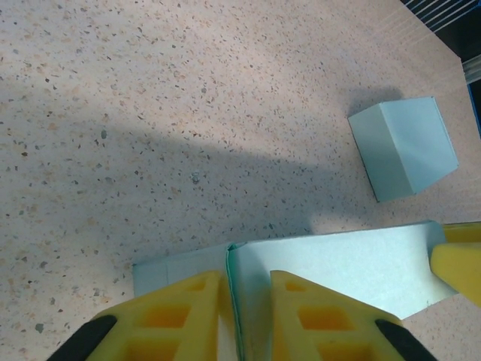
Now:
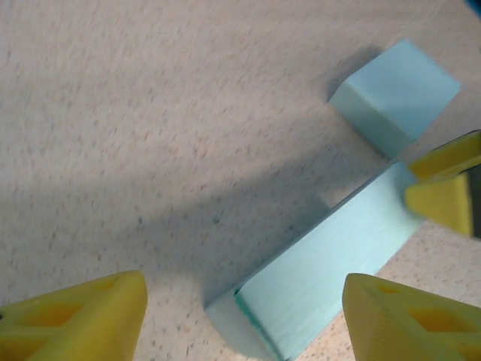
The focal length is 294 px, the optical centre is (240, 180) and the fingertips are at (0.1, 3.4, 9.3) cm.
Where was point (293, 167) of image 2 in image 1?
[295, 163]
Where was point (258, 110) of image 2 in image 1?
[284, 86]
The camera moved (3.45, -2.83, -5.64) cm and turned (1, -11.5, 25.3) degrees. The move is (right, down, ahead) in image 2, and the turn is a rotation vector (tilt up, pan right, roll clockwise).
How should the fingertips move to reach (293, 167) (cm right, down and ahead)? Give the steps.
In image 1: (295, 163)
Lens distortion: small
Without the rotation = (295, 163) rotated by (-1, 11.5, -25.3) degrees = (345, 131)
Parallax in x = 345 − 293 = 52 px
Pixels from centre = 345 − 240 = 105 px
Depth = (focal length × move right − pixels from centre × move ahead) / parallax = (294 × 3.45 − 105 × (-5.64)) / 52 = (1014.3 − (-592.2)) / 52 = 1606.5 / 52 = 30.9 cm
Right of the camera = (x − centre x) × depth / focal length = (293 − 240) × 30.9 / 294 = 5.6 cm
Down from the camera = (y − centre y) × depth / focal length = (167 − 180) × 30.9 / 294 = -1.4 cm
Offset = (right, down, depth) − fingertips = (5.6, -1.4, 30.9) − (0.1, 3.4, 9.3) = (5.5, -4.8, 21.6) cm
Between the fingers? no
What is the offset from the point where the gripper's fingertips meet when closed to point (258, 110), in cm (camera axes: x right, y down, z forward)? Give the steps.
In image 1: (284, 86)
Lens distortion: small
Without the rotation = (284, 86) rotated by (-1, 11.5, -25.3) degrees = (299, 65)
Parallax in y = 65 − 110 = -45 px
Pixels from centre = 65 − 180 = -115 px
Depth = (focal length × move down − pixels from centre × move ahead) / parallax = (294 × (-2.83) − (-115) × (-5.64)) / (-45) = (-832.02 − 648.6) / (-45) = -1480.62 / (-45) = 32.9 cm
Right of the camera = (x − centre x) × depth / focal length = (258 − 240) × 32.9 / 294 = 2.0 cm
Down from the camera = (y − centre y) × depth / focal length = (110 − 180) × 32.9 / 294 = -7.8 cm
Offset = (right, down, depth) − fingertips = (2.0, -7.8, 32.9) − (0.1, 3.4, 9.3) = (1.9, -11.2, 23.6) cm
Between the fingers? no
